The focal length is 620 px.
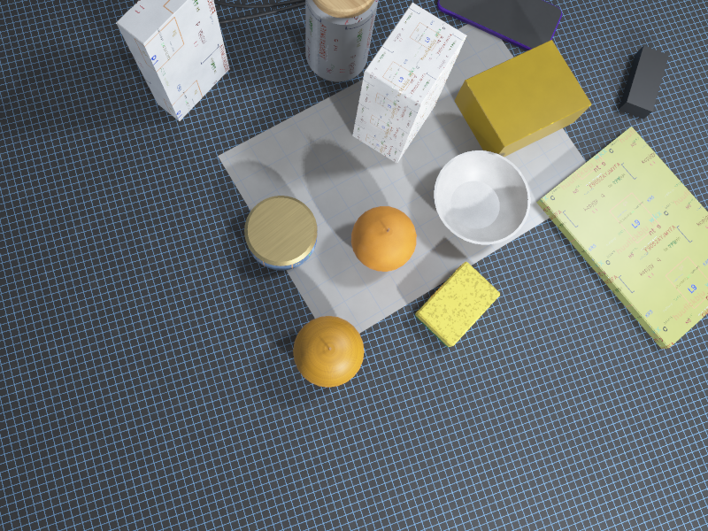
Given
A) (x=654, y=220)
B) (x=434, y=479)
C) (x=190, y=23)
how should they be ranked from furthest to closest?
(x=654, y=220) > (x=434, y=479) > (x=190, y=23)

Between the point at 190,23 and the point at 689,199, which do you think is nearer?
the point at 190,23

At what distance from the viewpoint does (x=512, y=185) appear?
771 mm

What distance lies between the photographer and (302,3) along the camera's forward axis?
0.816m

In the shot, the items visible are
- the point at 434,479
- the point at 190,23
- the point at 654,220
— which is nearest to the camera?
the point at 190,23

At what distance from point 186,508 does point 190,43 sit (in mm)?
510

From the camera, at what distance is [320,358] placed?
66.0 cm

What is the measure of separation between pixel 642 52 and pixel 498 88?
0.226m

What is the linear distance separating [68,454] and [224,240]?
295 millimetres

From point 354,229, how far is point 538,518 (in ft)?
1.292

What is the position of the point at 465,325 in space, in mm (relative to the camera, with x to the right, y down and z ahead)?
(130, 70, 727)

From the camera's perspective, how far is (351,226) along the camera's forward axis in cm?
76.6

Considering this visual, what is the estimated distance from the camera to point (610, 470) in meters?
0.732

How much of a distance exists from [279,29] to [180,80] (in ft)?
0.565

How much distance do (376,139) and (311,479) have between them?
40.6 cm

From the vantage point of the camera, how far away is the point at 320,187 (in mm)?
773

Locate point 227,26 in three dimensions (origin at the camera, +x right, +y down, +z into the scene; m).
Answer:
(-0.164, -0.310, 0.806)

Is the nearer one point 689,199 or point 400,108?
point 400,108

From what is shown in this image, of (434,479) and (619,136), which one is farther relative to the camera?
(619,136)

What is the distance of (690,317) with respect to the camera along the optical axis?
29.90 inches

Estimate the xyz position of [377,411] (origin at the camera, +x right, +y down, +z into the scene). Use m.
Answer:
(0.027, 0.171, 0.724)

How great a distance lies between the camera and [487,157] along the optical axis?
765 mm

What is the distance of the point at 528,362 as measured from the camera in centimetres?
75.0
